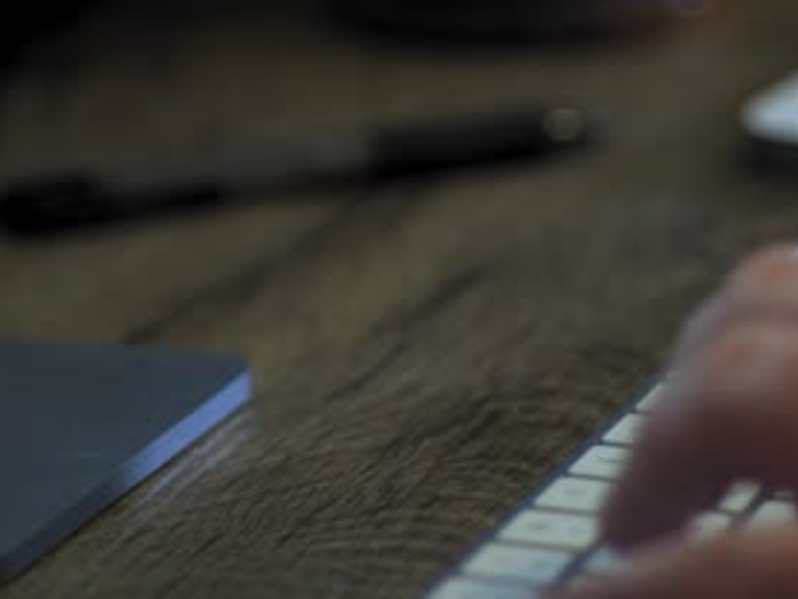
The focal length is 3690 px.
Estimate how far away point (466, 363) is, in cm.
66.5
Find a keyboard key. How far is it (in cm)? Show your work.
Position in the image: (518, 565)
Endpoints: (466, 562), (568, 565)
Size in pixels = sqrt((568 - 466)**2 + (565 - 562)**2) = 102 px
Real size ~ 1.5 cm
Distance = focal length * real size / size in pixels = 3690 * 1.5 / 102 = 54.3 cm
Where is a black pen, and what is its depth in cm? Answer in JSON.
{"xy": [276, 172], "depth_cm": 76.8}
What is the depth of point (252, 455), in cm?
62.2
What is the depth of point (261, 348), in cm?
67.4
